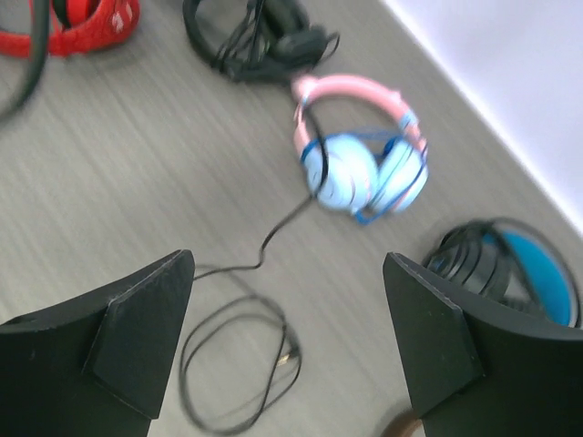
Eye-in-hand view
If the wrist turned the camera toward the earcup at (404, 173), would it be turning right or left?
right
If the image is covered over from the bottom upward, is the headband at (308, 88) hidden before the earcup?
no
Would panning the wrist camera slightly left bring the earcup nearer the image centre?
no
Answer false or true: in the wrist camera view, the gripper is to the right of the headphones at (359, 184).
false
A caption banner slides in from one edge of the photo. From which edge, bottom or top, must it come to cover the headphones before the headband?
bottom
